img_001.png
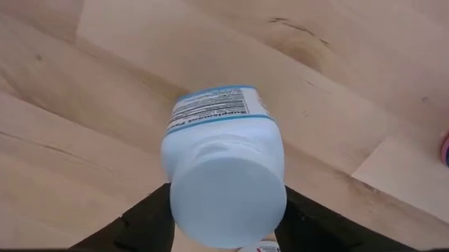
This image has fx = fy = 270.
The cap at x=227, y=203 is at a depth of 8.6 centimeters.
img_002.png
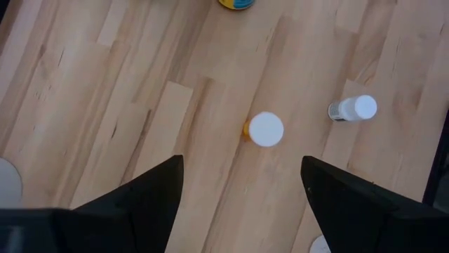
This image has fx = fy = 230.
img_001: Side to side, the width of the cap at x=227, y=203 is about 3.7 centimeters.
